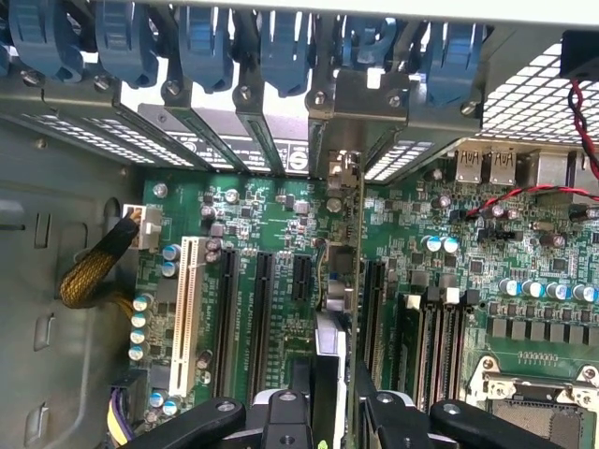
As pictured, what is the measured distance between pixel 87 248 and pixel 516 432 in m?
0.184

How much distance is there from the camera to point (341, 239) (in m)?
0.210

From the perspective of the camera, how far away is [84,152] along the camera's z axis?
0.551 feet

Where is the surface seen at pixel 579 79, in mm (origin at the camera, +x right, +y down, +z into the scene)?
(64, -34, 83)

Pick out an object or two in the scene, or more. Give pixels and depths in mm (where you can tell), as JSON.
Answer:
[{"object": "gpu", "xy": [339, 310]}, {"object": "green motherboard", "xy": [272, 215], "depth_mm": 212}]

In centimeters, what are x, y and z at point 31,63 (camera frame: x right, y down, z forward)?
(-6.8, -4.2, 9.3)

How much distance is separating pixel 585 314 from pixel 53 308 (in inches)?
10.68

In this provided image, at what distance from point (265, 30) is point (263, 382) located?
0.182 meters

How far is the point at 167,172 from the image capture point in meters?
0.213

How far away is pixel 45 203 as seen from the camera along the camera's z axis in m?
0.147

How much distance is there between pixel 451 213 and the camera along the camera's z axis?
20.8cm

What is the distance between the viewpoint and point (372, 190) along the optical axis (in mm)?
210

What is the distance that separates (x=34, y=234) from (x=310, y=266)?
0.419ft

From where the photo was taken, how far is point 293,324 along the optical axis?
210 mm

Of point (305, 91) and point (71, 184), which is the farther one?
point (71, 184)

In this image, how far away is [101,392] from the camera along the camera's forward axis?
197 mm

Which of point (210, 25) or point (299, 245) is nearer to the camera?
point (210, 25)

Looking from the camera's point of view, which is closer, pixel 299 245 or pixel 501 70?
pixel 501 70
